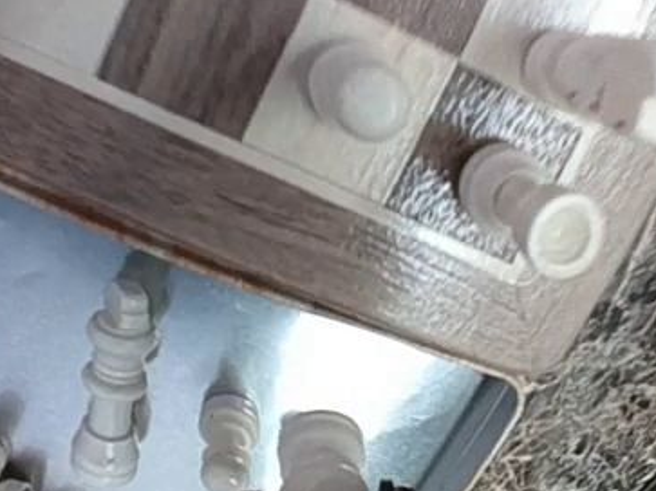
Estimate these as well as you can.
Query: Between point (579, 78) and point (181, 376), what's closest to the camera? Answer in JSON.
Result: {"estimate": "point (579, 78)"}
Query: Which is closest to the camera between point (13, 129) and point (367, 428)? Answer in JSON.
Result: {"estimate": "point (13, 129)"}
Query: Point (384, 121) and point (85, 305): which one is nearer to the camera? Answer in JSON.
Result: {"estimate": "point (384, 121)"}
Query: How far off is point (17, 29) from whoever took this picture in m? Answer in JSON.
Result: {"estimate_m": 0.100}
